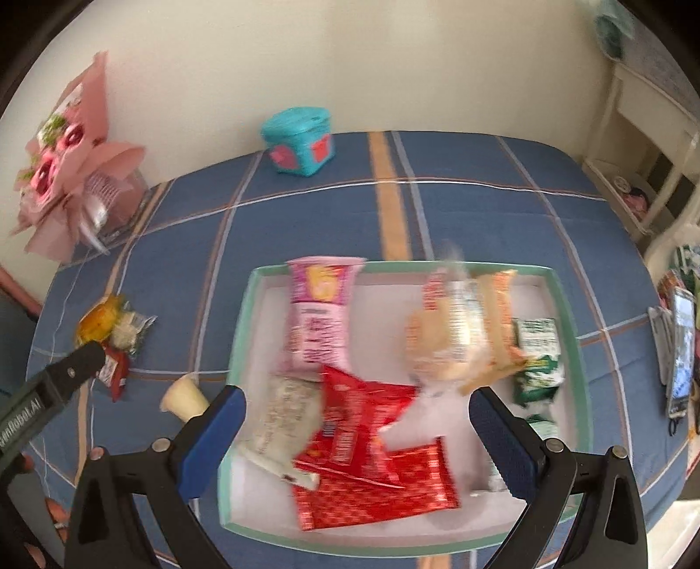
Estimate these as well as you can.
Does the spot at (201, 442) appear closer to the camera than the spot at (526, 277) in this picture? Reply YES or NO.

YES

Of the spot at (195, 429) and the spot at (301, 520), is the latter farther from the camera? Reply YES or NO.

YES

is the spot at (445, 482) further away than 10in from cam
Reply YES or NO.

NO

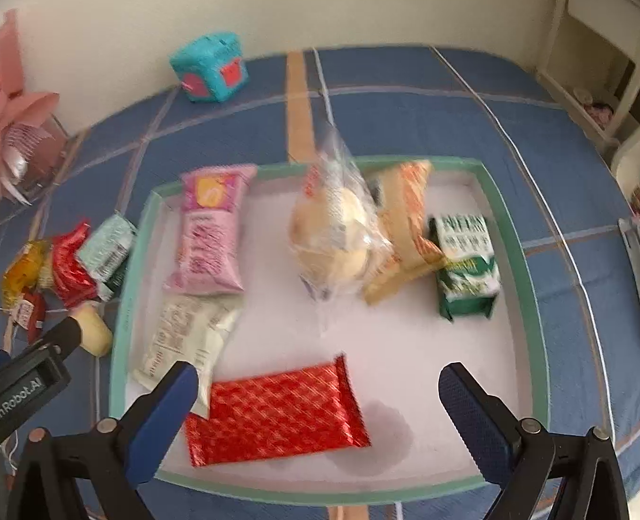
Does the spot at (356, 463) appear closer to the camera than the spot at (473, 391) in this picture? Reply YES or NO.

NO

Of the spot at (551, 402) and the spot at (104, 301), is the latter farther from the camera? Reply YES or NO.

YES

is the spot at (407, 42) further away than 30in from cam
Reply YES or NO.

NO

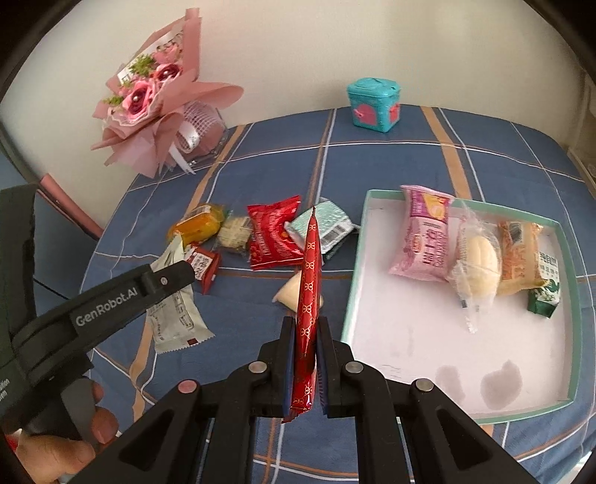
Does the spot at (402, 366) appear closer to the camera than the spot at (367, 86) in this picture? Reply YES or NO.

YES

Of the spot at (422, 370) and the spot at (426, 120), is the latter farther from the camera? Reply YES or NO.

YES

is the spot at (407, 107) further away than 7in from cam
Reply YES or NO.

YES

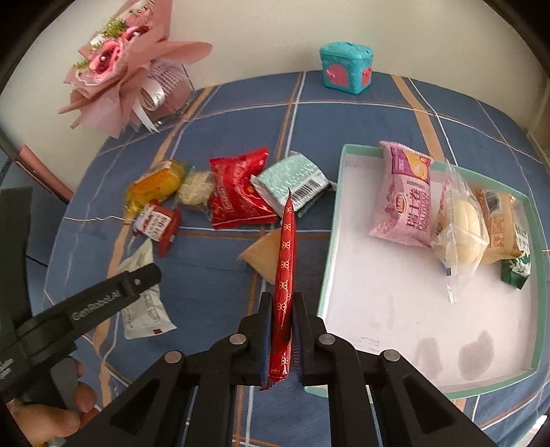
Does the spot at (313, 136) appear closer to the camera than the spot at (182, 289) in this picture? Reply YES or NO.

NO

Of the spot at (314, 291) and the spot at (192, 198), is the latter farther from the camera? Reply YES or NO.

YES

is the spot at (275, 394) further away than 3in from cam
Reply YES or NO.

YES

